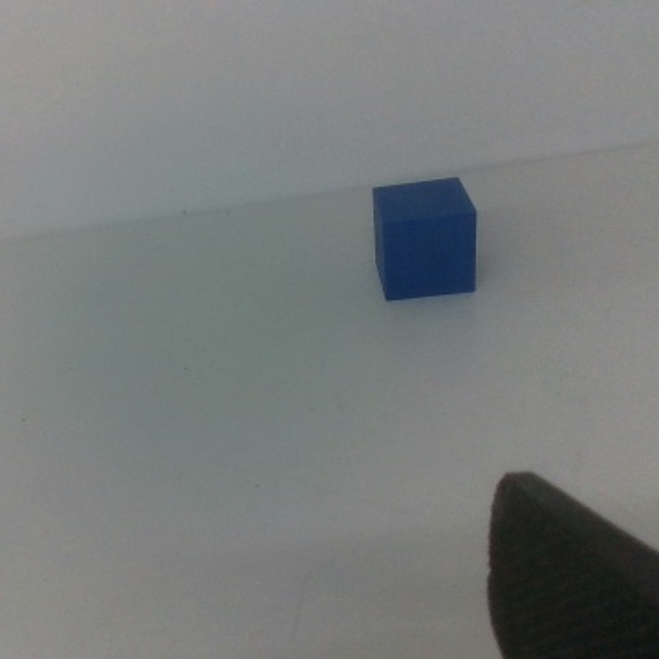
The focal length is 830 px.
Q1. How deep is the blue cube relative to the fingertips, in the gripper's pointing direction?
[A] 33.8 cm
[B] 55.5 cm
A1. A

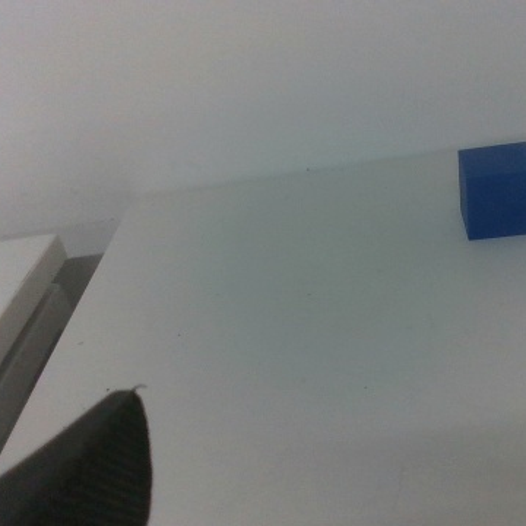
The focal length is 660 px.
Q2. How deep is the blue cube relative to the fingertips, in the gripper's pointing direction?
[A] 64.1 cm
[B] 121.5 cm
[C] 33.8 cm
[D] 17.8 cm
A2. C

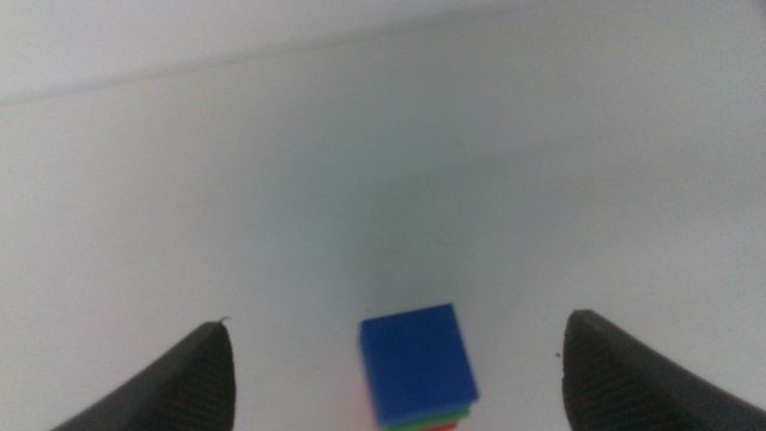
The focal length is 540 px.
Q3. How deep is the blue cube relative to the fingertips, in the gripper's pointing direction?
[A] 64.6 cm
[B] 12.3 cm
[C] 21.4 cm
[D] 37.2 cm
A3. B

